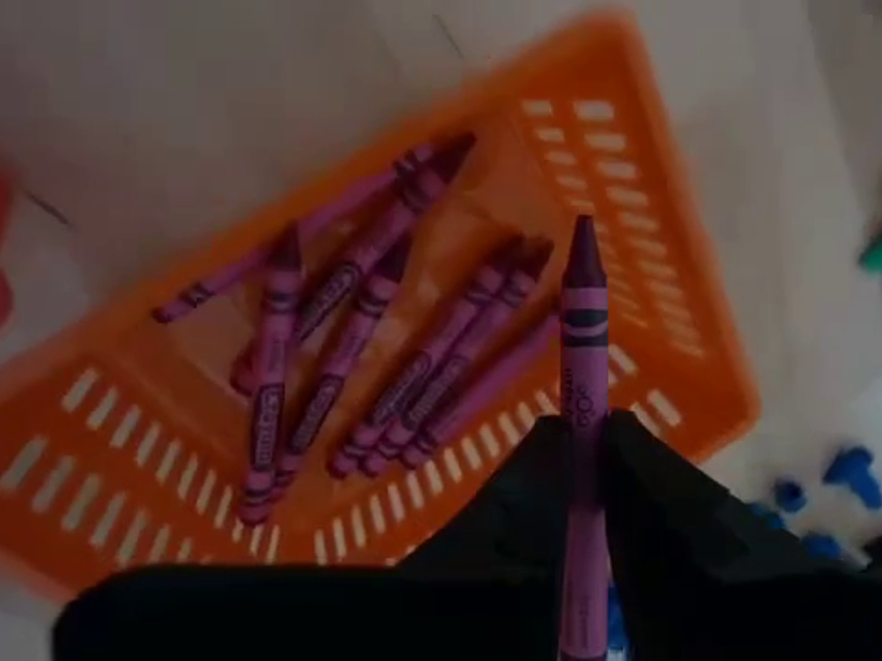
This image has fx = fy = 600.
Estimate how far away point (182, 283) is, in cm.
10.0
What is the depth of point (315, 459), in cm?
18.5
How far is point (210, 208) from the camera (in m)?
0.148
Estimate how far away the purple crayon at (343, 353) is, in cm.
17.6
